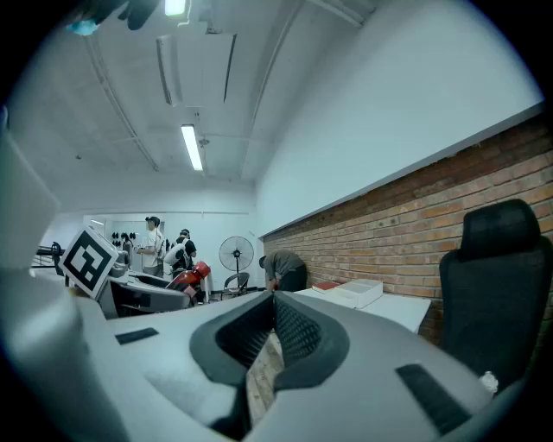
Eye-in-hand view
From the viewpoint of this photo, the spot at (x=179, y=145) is 2.15 m away.
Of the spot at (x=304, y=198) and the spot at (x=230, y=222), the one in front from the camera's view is the spot at (x=304, y=198).
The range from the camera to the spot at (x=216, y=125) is 1.83 m.
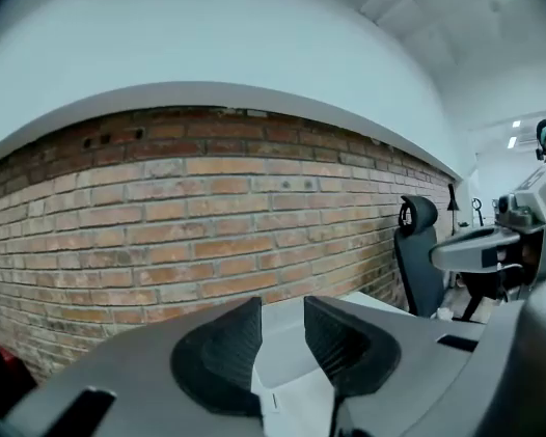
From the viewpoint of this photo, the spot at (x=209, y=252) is 0.41 m away.
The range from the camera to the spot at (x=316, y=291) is 0.51 m.
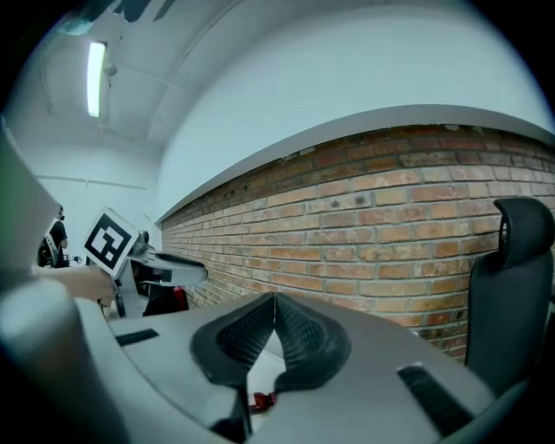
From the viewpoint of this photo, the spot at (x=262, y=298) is 0.09 m away.
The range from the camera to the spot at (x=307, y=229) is 0.48 m.
